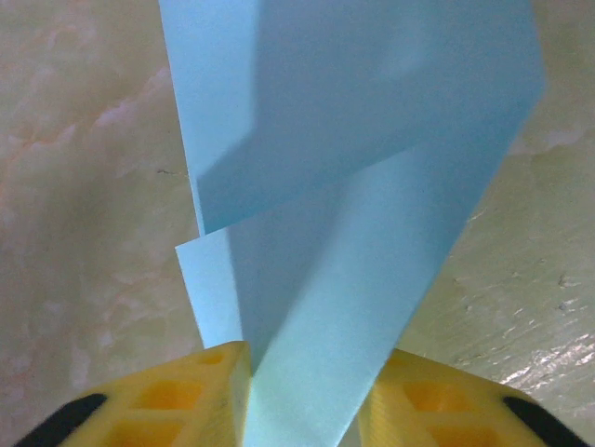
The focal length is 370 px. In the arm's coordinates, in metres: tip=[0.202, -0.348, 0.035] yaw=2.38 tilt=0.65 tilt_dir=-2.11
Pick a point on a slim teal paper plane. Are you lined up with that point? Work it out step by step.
Slim teal paper plane: at (350, 126)
Spot straight below the gripper: (301, 337)
Offset right in the picture ≈ 0.012 m
Offset up in the picture ≈ 0.060 m
Picture right, in the arm's axes = (cos(yaw), sin(yaw)) = (cos(2.38), sin(2.38)) = (-0.724, 0.690)
Picture up, in the arm's axes = (-sin(yaw), cos(yaw)) = (-0.690, -0.724)
Move = offset right × picture right + offset up × picture up = 0.012 × (-0.724, 0.690) + 0.060 × (-0.690, -0.724) = (-0.050, -0.035) m
Goal = tip + move = (0.202, -0.348) + (-0.050, -0.035) = (0.152, -0.383) m
Distance to move = √((-0.050)² + (-0.035)²) = 0.061 m
Lined up (within 0.02 m)? 0.061 ≥ 0.02, so no
